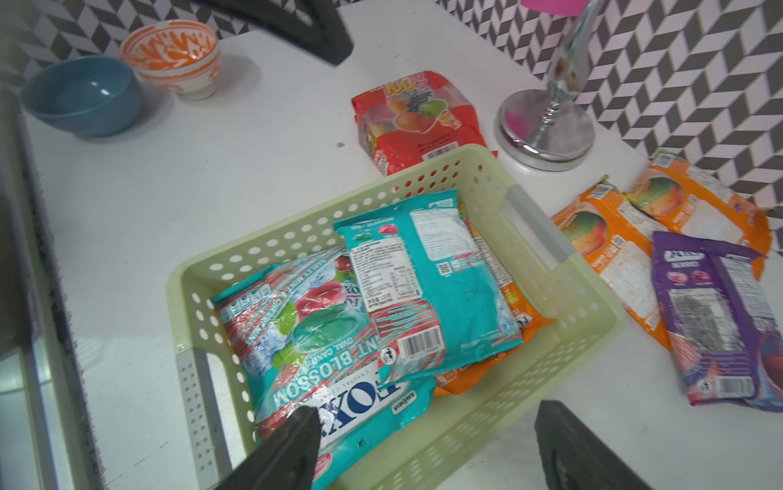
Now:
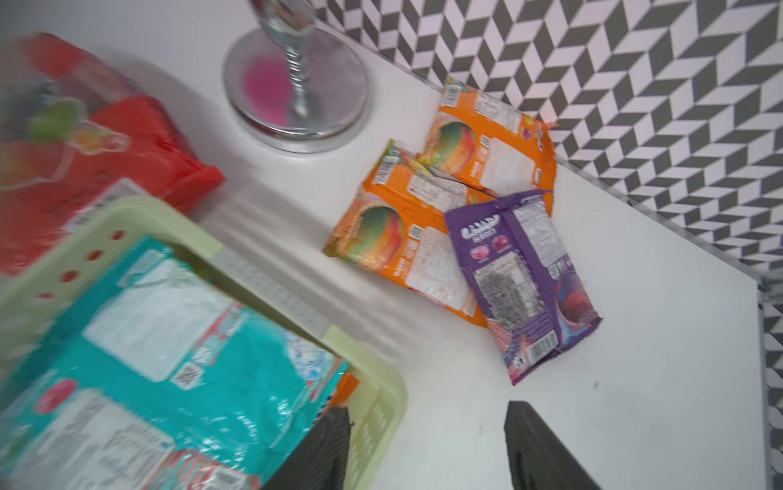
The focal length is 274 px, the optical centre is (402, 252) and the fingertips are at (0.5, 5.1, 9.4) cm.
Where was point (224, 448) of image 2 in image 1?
[445, 319]
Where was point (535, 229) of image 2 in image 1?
[742, 280]
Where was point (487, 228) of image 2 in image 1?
[691, 259]
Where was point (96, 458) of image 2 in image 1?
[389, 270]
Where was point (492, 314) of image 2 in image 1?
[682, 331]
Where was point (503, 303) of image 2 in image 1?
[696, 325]
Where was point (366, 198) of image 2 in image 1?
[581, 205]
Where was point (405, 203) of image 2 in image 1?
[613, 218]
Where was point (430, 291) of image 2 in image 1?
[620, 289]
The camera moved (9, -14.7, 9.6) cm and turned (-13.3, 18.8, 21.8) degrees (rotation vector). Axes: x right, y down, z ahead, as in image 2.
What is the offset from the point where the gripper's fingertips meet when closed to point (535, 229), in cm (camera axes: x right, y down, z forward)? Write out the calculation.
In image 1: (742, 280)
Lens distortion: small
Corrected for the turn = (742, 280) rotated by (13.3, -18.8, -21.8) degrees = (566, 132)
Disparity in y = 132 - 229 = -97 px
Pixels from centre = 132 - 252 = -120 px
Depth = (focal length * move down - pixels from centre * move ahead) / disparity = (274 * (-14.7) - (-120) * 9.6) / (-97) = (-4027.8 - (-1152)) / (-97) = -2875.8 / (-97) = 29.6 cm
Right of the camera: about 14.4 cm
Down from the camera: about -2.3 cm
Offset = (right, down, depth) - fingertips = (14.4, -2.3, 29.6) - (0.5, 5.1, 9.4) = (13.9, -7.4, 20.2) cm
Is that point where the fingertips would close? no
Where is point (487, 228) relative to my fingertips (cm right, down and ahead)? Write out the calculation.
In image 1: (691, 259)
Lens distortion: small
Corrected for the turn = (691, 259) rotated by (13.3, -18.8, -21.8) degrees = (533, 126)
Disparity in y = 126 - 228 = -102 px
Pixels from centre = 126 - 252 = -126 px
Depth = (focal length * move down - pixels from centre * move ahead) / disparity = (274 * (-14.7) - (-126) * 9.6) / (-102) = (-4027.8 - (-1209.6)) / (-102) = -2818.2 / (-102) = 27.6 cm
Right of the camera = (x - centre x) * depth / focal length = (487 - 402) * 27.6 / 274 = 8.6 cm
Down from the camera = (y - centre y) * depth / focal length = (228 - 252) * 27.6 / 274 = -2.4 cm
Offset = (right, down, depth) - fingertips = (8.6, -2.4, 27.6) - (0.5, 5.1, 9.4) = (8.1, -7.5, 18.2) cm
Is that point where the fingertips would close? no
